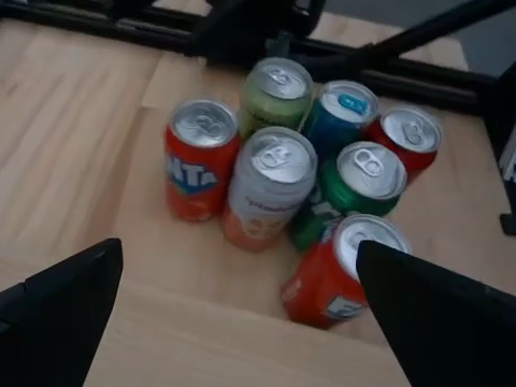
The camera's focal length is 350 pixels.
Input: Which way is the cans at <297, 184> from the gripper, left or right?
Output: right
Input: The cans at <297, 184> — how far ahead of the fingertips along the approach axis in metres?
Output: 0.154
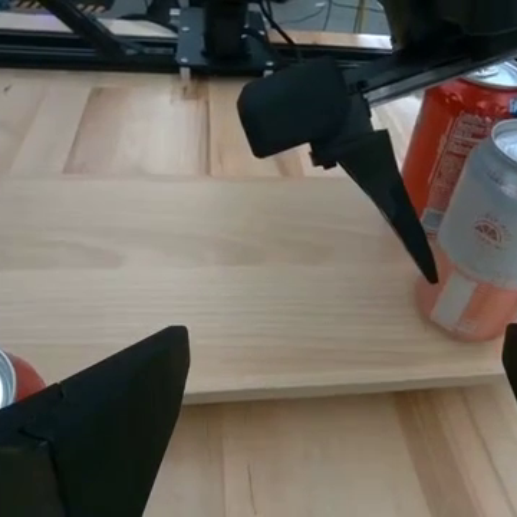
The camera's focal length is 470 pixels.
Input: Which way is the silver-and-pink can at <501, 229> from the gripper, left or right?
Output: right
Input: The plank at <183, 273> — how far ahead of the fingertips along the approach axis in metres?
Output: 0.193
